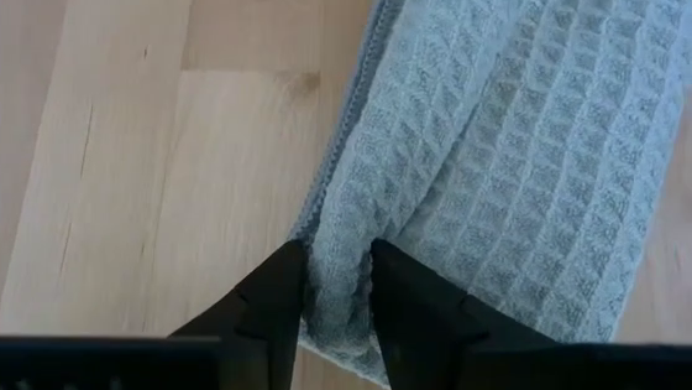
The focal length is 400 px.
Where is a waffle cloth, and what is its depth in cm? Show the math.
Position in the image: (496, 177)
Edges: (343, 117), (653, 210)
Size in the image = √((653 - 343)² + (210 - 117)²) = 324 px
True size ≈ 8.3 cm
Depth = focal length × true size / size in the image = 400 × 8.3 / 324 = 10.2 cm
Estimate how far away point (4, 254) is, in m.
0.115
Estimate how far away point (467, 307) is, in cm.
6.7
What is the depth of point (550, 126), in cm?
10.5
